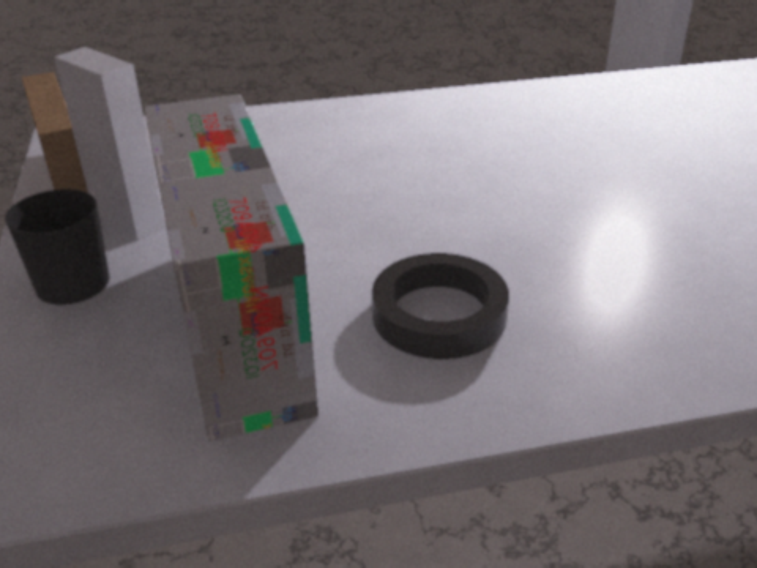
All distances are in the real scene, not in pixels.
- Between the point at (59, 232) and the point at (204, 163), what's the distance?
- 14.9 centimeters.
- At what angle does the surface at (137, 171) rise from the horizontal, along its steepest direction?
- 90 degrees.
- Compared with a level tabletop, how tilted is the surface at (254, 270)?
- 90 degrees.
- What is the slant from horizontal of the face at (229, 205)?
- 0 degrees.
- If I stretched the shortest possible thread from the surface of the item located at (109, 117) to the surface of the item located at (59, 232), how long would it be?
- 4.2 centimeters.
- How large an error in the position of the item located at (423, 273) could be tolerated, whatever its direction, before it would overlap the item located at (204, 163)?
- 6.5 centimeters.
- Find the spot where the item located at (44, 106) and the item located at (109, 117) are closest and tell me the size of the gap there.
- 0.6 centimeters.
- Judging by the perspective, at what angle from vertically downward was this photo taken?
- 54 degrees.
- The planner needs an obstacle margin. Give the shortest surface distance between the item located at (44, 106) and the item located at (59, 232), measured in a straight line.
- 7.6 centimeters.
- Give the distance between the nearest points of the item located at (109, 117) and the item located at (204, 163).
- 4.9 centimeters.
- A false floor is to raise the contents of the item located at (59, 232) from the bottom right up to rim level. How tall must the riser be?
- 6.8 centimeters.
